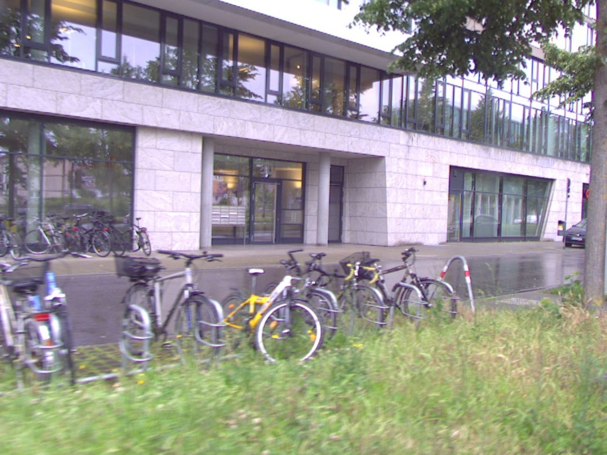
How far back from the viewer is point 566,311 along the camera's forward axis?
6472 mm

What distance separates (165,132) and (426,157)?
12.4 m

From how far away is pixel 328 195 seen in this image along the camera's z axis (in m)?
26.5

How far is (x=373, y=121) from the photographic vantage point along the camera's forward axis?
23.3 metres

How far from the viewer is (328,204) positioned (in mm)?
22619

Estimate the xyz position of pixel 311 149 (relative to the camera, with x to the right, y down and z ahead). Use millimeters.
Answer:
(331, -2908, 22113)

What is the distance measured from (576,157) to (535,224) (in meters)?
5.58

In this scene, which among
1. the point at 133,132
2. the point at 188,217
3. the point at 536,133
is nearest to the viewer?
the point at 133,132

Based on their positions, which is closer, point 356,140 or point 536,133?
point 356,140

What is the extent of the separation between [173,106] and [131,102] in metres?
1.36

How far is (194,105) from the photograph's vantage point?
17.7m

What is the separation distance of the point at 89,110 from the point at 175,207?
379 centimetres

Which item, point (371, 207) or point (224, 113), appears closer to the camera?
point (224, 113)

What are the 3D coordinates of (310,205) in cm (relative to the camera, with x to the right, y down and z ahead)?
(28, -91, 2386)

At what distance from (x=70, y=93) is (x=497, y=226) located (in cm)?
2228

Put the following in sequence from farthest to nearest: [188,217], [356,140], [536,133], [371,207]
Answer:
[536,133]
[371,207]
[356,140]
[188,217]

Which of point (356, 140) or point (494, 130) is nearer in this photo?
point (356, 140)

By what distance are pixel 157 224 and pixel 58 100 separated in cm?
440

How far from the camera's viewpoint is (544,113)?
32.5 meters

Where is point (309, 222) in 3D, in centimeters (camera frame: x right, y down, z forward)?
(27, -20, 2389)

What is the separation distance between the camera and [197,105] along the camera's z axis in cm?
1777

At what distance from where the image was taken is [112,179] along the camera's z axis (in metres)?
22.0

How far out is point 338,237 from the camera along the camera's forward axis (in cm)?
2558
